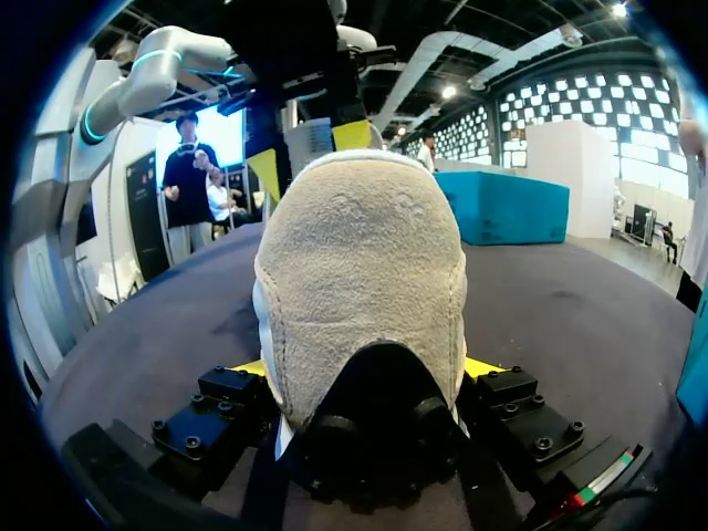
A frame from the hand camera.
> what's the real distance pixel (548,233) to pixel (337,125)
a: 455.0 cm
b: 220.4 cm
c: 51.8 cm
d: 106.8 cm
c
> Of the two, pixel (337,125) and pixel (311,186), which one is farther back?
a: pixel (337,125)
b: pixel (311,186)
a
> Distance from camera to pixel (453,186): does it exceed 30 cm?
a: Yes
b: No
a
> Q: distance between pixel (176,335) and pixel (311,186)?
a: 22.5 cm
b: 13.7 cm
a
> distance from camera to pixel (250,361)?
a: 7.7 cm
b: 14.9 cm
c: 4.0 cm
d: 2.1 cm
b
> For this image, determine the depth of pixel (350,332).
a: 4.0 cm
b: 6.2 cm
b
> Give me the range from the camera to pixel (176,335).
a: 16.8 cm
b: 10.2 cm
a
